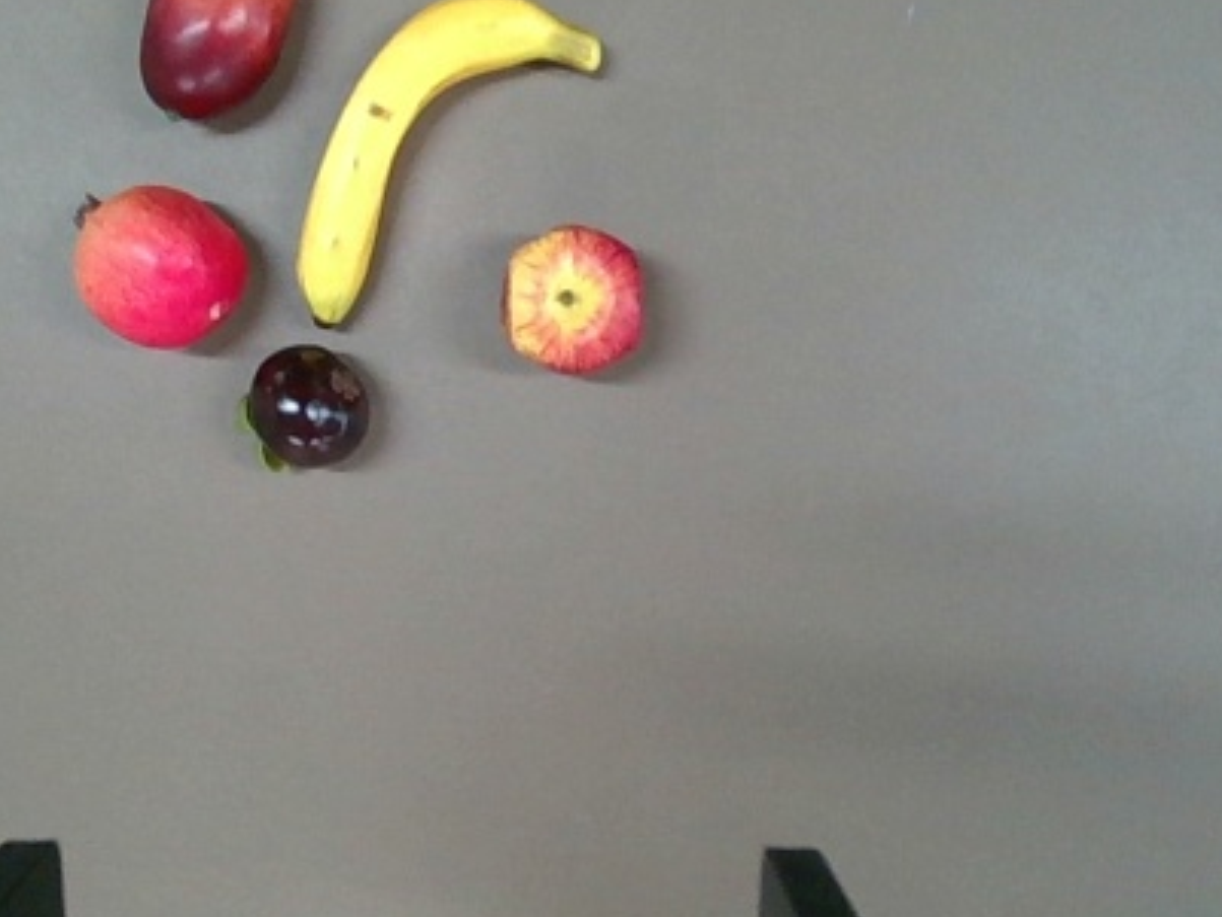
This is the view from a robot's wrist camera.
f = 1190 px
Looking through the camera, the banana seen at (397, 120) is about 56 cm away.
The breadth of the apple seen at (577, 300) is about 6 cm.
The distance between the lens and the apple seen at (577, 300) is 54 cm.
